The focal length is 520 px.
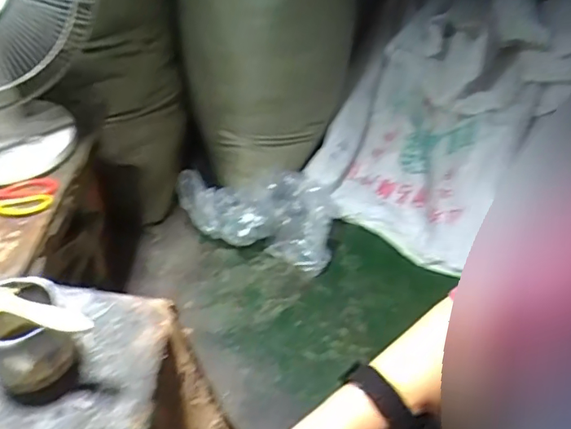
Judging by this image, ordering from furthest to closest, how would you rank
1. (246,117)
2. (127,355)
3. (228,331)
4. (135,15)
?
1. (246,117)
2. (135,15)
3. (228,331)
4. (127,355)

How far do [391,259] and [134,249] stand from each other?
0.753 metres

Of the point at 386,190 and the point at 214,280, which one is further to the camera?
the point at 386,190

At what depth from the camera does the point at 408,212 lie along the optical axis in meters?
1.545

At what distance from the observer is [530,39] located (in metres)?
1.523

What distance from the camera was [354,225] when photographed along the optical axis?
157.2 cm

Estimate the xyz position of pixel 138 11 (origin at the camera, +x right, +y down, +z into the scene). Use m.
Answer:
(-0.393, -0.544, 1.369)

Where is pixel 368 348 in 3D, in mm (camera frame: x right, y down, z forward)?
(198, 320, 1245)

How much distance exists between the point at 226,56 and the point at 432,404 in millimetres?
1170

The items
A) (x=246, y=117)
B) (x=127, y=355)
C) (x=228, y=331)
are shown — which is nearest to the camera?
(x=127, y=355)

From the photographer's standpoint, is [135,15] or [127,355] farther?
[135,15]

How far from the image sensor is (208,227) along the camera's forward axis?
141.2cm

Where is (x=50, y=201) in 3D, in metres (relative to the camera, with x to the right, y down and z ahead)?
(-0.404, -0.022, 0.870)

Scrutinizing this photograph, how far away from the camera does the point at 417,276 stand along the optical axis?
1440 mm

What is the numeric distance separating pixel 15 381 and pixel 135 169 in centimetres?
107.6

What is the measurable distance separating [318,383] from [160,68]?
2.963 ft

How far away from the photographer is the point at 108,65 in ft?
4.257

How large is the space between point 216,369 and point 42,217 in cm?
52.0

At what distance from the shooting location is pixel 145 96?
1417mm

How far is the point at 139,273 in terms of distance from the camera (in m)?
1.445

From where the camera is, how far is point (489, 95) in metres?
1.602

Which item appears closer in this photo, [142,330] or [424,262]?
[142,330]

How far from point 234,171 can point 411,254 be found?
0.629 m
